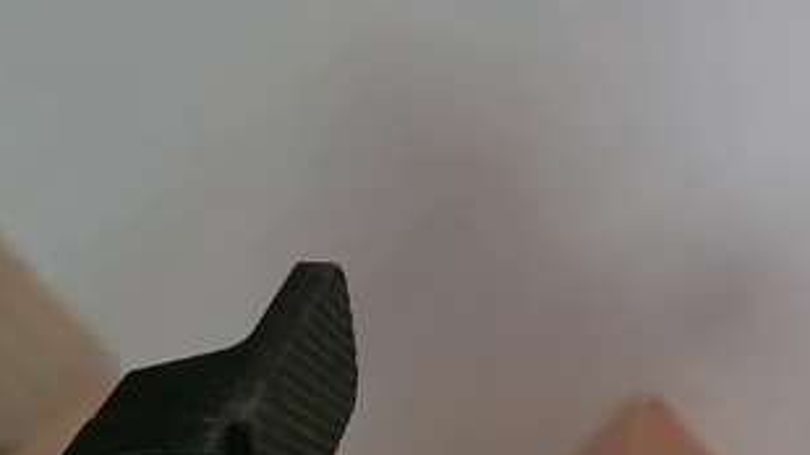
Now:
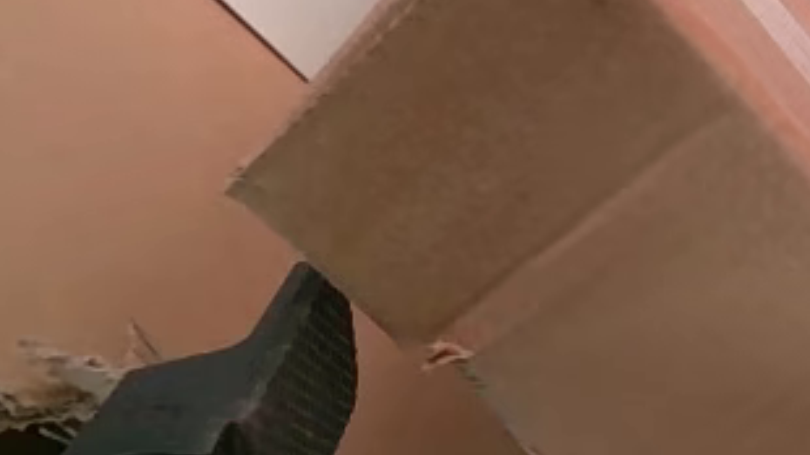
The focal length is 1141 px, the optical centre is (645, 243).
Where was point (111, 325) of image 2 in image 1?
out of view
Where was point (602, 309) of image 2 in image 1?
out of view
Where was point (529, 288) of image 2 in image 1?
out of view
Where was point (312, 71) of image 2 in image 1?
out of view
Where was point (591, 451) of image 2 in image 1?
out of view
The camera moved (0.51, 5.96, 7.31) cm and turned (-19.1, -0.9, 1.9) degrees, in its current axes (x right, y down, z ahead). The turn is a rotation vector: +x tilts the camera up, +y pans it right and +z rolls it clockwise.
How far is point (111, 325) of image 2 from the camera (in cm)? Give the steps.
Match in image 1: out of view, so can't triangulate
Depth by eye ≈ 22.4 cm
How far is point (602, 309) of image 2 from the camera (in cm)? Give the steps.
Match in image 1: out of view, so can't triangulate
Depth by eye ≈ 13.8 cm
